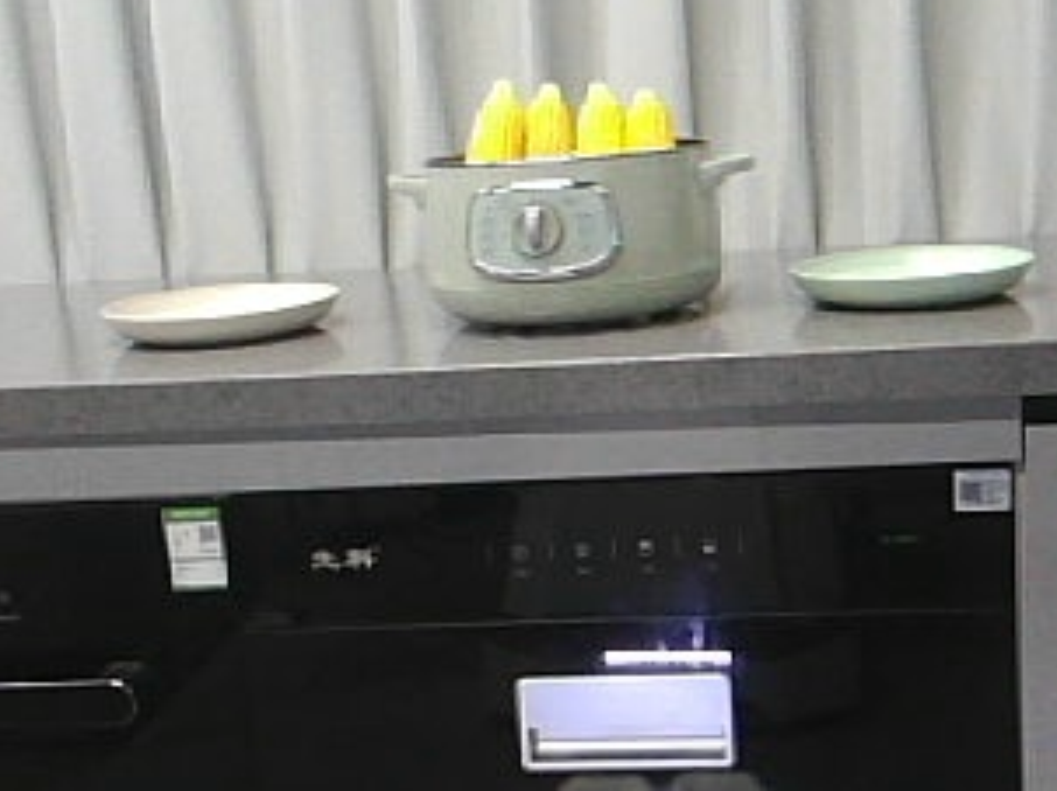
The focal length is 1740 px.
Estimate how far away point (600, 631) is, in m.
1.297
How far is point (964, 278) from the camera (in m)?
1.330
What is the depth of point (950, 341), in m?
1.217
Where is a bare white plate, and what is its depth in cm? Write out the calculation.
Pixel: (880, 278)
Endpoints: (792, 276), (1023, 276)
Apparent span = 1023 − 792 = 231 px
Physical span ≈ 17.9 cm
Distance from the camera = focal length × physical span ÷ apparent span = 1740 × 17.9 ÷ 231 = 134.8 cm
